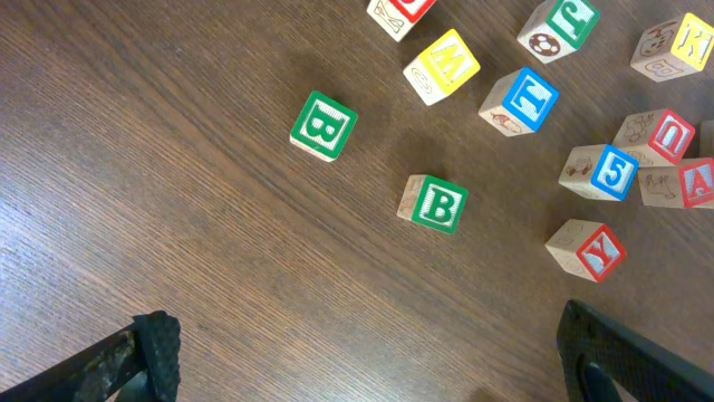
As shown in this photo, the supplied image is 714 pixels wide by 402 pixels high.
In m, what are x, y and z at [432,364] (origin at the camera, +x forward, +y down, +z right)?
(0.259, 0.117, 0.053)

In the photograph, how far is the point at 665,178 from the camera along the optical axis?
0.26 meters

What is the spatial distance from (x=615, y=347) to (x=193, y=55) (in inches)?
9.53

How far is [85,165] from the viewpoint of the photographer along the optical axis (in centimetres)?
21.2

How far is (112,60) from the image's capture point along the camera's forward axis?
0.21 metres

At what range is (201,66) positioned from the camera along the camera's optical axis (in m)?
0.22

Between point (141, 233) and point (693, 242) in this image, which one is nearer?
point (141, 233)

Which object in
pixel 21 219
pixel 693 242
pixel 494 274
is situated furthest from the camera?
pixel 693 242

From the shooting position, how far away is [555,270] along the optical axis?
27.2cm

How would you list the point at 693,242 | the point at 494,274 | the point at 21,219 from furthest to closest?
the point at 693,242 > the point at 494,274 > the point at 21,219

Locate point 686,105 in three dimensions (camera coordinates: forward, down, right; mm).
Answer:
(283, -76, 260)

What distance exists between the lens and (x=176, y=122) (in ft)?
0.72

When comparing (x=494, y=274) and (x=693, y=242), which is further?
(x=693, y=242)

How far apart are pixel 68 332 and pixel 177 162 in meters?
0.12

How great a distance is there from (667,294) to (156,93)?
0.41m

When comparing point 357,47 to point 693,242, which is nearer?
point 357,47

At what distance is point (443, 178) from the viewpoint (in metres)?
0.25

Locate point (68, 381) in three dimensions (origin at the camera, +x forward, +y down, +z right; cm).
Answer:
(6.2, 3.1, -5.0)

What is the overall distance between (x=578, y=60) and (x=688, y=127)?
0.284 ft

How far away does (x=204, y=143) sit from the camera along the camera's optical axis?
8.78 inches

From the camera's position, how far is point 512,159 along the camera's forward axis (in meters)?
0.26

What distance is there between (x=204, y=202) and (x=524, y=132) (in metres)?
0.21

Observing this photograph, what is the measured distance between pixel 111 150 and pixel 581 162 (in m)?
0.31
